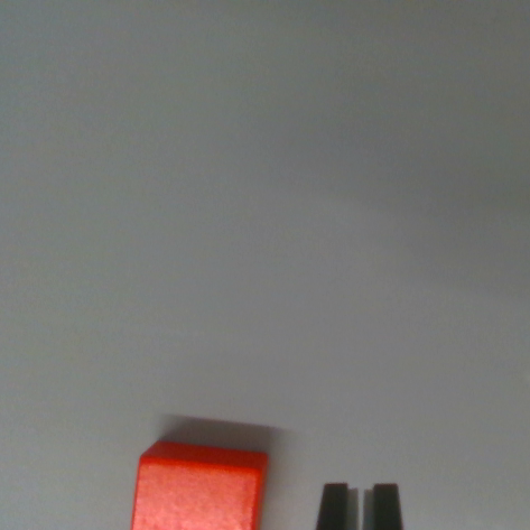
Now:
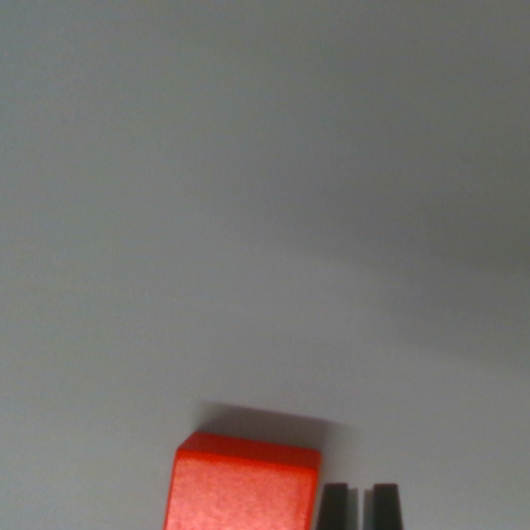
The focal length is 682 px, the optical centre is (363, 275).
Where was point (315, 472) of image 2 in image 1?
[260, 471]
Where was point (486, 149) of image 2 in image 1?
[401, 189]
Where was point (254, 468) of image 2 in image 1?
[207, 470]
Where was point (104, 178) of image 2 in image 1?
[72, 224]
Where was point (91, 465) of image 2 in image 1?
[68, 473]
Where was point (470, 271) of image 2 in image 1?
[390, 294]
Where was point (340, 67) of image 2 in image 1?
[272, 123]
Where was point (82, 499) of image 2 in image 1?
[62, 502]
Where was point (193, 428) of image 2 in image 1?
[156, 438]
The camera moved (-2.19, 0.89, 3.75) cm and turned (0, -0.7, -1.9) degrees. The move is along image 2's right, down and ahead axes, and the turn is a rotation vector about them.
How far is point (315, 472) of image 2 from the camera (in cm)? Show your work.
Match in image 1: (260, 471)
Lens distortion: small
With the camera's turn undone = (260, 471) rotated by (0, 0.7, 1.9) degrees = (262, 467)
Shift in x = 262 − 315 = -53 px
Pixels from centre = 262 − 363 = -101 px
Depth = (focal length × move right − pixels from centre × move ahead) / shift = (682 × (-2.19) − (-101) × 3.75) / (-53) = (-1493.58 − (-378.75)) / (-53) = -1114.83 / (-53) = 21.0 cm
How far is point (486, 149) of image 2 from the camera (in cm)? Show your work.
Match in image 1: (401, 189)
Lens distortion: small
With the camera's turn undone = (401, 189) rotated by (0, 0.7, 1.9) degrees = (412, 190)
Shift in x = 412 − 486 = -74 px
Pixels from centre = 412 − 363 = 49 px
Depth = (focal length × move right − pixels from centre × move ahead) / shift = (682 × (-2.19) − 49 × 3.75) / (-74) = (-1493.58 − 183.75) / (-74) = -1677.33 / (-74) = 22.7 cm
